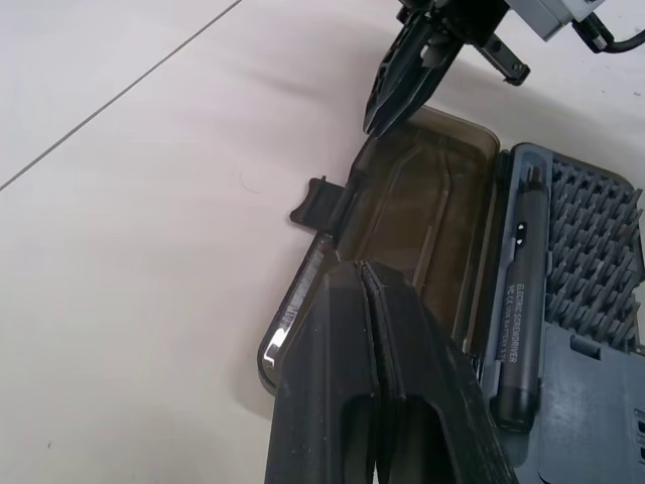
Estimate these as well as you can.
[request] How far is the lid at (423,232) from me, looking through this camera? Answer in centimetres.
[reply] The depth is 21.8 centimetres.
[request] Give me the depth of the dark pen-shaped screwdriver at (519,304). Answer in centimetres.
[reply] It's 18.1 centimetres away.
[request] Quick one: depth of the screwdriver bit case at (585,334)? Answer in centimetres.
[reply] Its depth is about 18.8 centimetres.
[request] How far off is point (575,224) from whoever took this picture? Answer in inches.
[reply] Depth: 8.6 inches.
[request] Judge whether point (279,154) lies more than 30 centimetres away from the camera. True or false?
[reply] false
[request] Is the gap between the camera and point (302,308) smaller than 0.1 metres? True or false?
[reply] false
